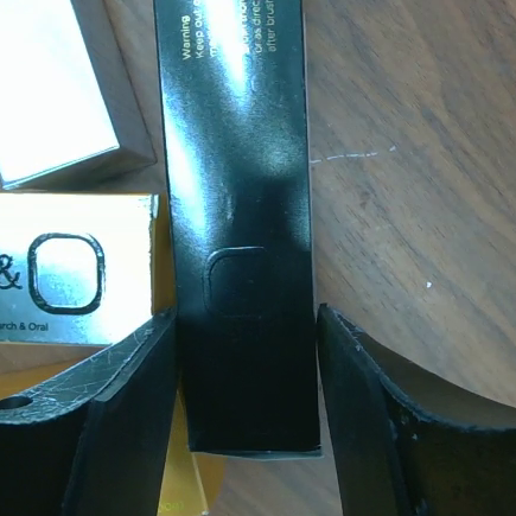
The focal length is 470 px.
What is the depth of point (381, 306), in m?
0.18
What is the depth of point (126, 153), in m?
0.14
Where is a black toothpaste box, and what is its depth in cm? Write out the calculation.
Pixel: (227, 20)
Edge pixels: (172, 214), (309, 207)
Size in the image = sqrt((309 - 172)^2 + (214 - 207)^2) = 137 px
Real size: about 3.7 cm
Depth = focal length * real size / size in the image = 470 * 3.7 / 137 = 12.7 cm
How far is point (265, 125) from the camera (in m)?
0.12
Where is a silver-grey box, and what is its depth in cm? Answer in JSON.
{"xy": [30, 31], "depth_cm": 12.9}
